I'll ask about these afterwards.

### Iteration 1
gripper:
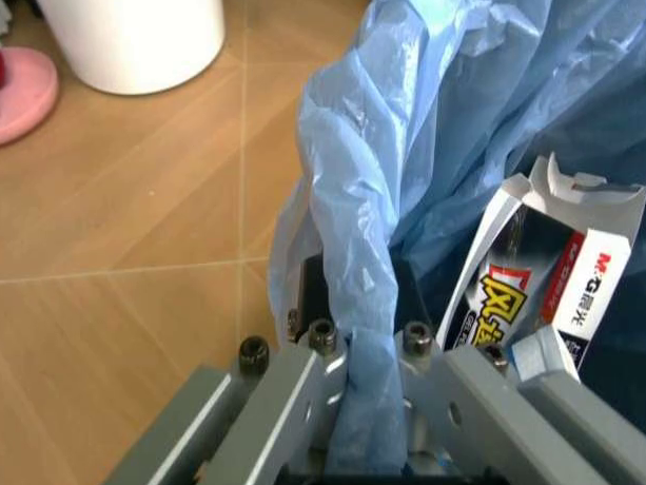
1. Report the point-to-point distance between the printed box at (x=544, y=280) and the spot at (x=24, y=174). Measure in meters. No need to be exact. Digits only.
0.75
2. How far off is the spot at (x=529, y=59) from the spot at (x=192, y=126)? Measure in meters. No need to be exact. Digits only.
0.63
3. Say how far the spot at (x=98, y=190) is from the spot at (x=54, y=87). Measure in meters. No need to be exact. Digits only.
0.23

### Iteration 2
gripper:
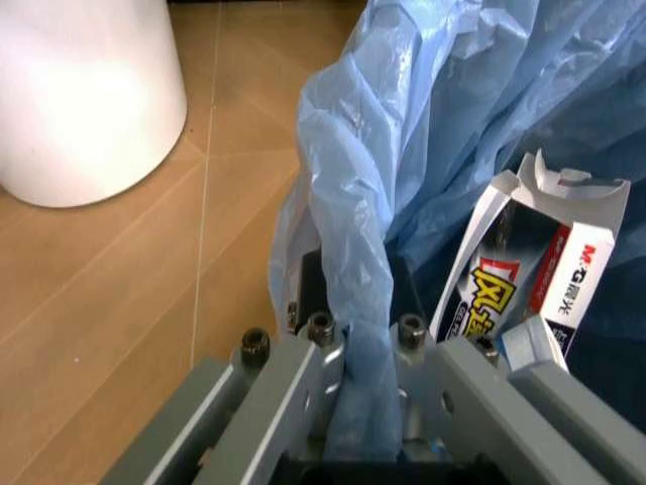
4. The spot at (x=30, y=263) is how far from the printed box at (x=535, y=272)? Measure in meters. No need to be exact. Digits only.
0.65
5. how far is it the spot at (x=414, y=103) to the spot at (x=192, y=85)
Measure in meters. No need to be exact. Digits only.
0.69
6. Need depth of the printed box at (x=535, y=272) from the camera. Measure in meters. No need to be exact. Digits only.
0.18

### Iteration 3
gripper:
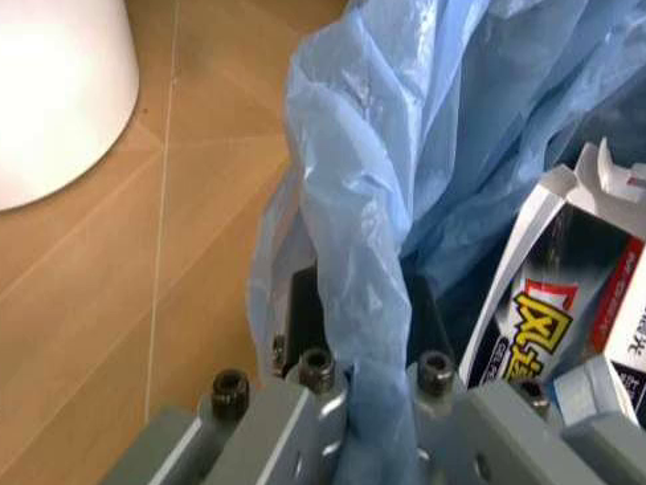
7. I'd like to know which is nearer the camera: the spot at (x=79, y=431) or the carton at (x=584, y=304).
carton at (x=584, y=304)
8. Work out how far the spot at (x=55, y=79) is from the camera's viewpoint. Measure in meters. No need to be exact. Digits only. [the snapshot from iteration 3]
0.49
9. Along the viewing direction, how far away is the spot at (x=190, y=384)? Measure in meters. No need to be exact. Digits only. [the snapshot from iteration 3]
0.46
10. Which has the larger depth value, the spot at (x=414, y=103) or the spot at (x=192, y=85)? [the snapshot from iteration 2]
spot at (x=192, y=85)
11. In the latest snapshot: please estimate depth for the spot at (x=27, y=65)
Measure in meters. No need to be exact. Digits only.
0.46
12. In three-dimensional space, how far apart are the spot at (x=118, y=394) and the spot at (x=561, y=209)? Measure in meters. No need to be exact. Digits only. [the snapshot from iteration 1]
0.48
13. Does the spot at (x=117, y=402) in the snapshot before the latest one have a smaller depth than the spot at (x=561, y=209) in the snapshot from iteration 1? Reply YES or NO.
NO
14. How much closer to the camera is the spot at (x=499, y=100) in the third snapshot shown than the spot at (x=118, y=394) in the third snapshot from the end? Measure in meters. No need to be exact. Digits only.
0.26
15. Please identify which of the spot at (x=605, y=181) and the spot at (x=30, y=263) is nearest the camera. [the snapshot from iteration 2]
spot at (x=605, y=181)
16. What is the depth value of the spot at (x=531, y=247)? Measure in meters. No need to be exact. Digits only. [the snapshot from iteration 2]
0.18
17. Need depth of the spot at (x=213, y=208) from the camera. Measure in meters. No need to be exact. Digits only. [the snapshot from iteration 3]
0.57
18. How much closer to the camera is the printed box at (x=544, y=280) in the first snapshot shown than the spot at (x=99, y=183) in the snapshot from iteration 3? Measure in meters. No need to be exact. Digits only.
0.41
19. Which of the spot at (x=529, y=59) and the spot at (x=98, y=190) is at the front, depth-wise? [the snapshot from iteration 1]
spot at (x=529, y=59)
